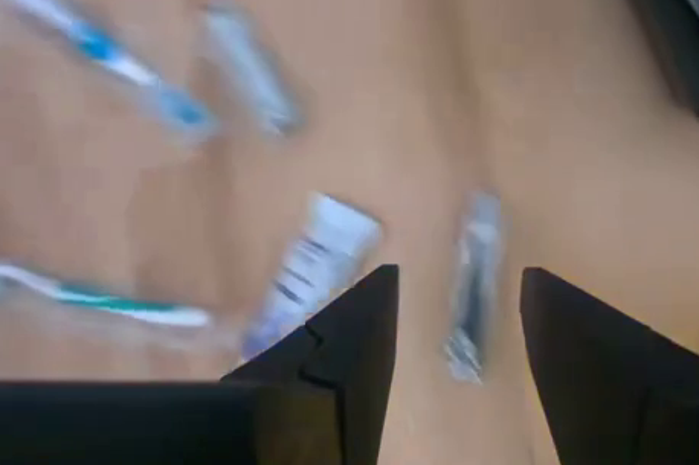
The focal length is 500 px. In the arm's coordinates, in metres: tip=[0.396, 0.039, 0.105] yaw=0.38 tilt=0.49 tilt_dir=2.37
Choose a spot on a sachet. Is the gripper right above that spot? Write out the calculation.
Sachet: pixel (470, 285)
Going straight down, the gripper lands at: (501, 263)
Error right in the picture: about -0.013 m
Error up in the picture: about -0.010 m
Picture right, in the arm's axes = (cos(yaw), sin(yaw)) = (cos(0.38), sin(0.38)) = (0.929, 0.371)
Picture up, in the arm's axes = (-sin(yaw), cos(yaw)) = (-0.371, 0.929)
Move = error right * picture right + error up * picture up = -0.013 * (0.929, 0.371) + (-0.010) * (-0.371, 0.929) = (-0.008, -0.014) m
New position = tip + move = (0.396, 0.039) + (-0.008, -0.014) = (0.388, 0.025) m
Length of the move = sqrt((-0.008)^2 + (-0.014)^2) = 0.016 m
Lined up (within 0.02 m)? 0.016 < 0.02, so yes
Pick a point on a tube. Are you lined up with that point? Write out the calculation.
Tube: pixel (306, 276)
Going straight down, the gripper lands at: (501, 263)
Error right in the picture: about -0.084 m
Error up in the picture: about -0.006 m
Picture right, in the arm's axes = (cos(yaw), sin(yaw)) = (cos(0.38), sin(0.38)) = (0.929, 0.371)
Picture up, in the arm's axes = (-sin(yaw), cos(yaw)) = (-0.371, 0.929)
Move = error right * picture right + error up * picture up = -0.084 * (0.929, 0.371) + (-0.006) * (-0.371, 0.929) = (-0.076, -0.037) m
New position = tip + move = (0.396, 0.039) + (-0.076, -0.037) = (0.320, 0.002) m
Length of the move = sqrt((-0.076)^2 + (-0.037)^2) = 0.085 m
Lined up (within 0.02 m)? 0.085 >= 0.02, so no
